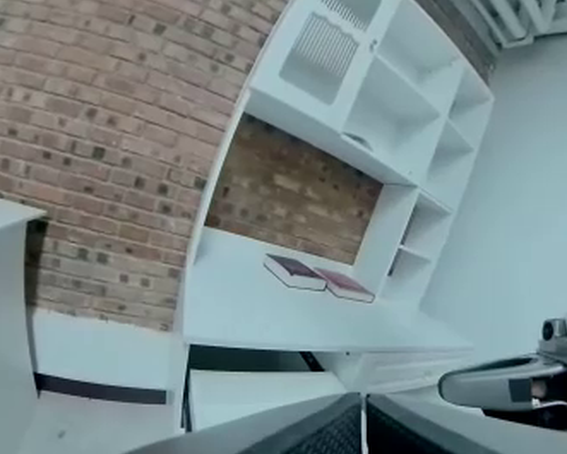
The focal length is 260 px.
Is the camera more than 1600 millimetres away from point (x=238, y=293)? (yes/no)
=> no
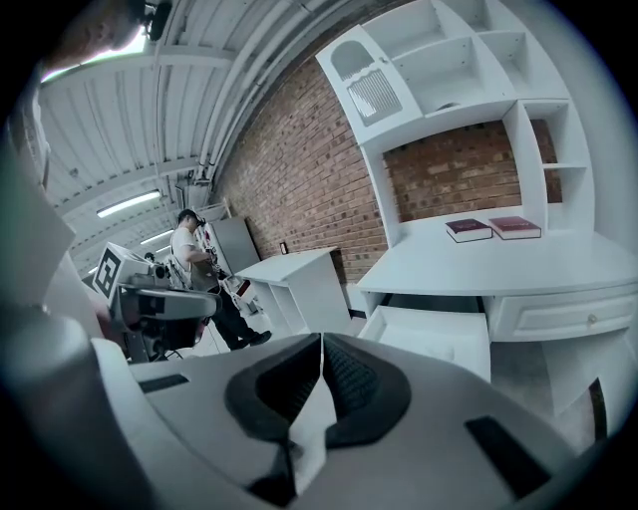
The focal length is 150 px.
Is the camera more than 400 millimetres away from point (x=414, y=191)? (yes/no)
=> yes
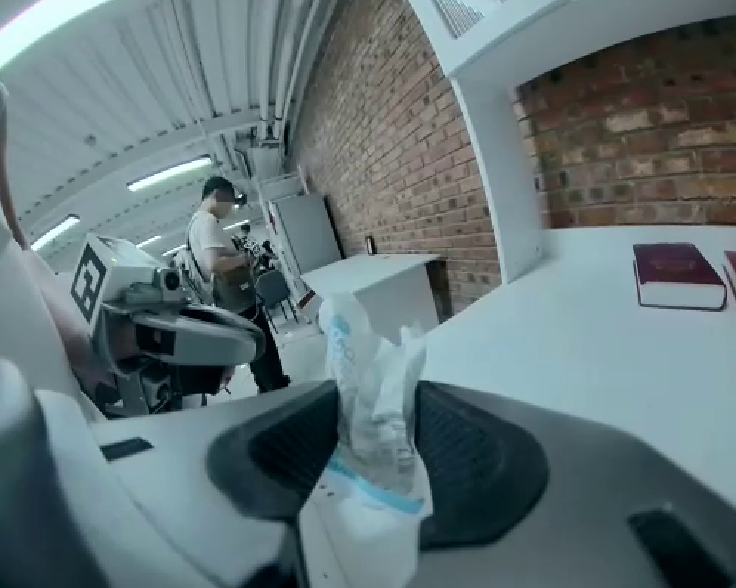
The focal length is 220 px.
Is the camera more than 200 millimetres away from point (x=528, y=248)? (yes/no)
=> yes
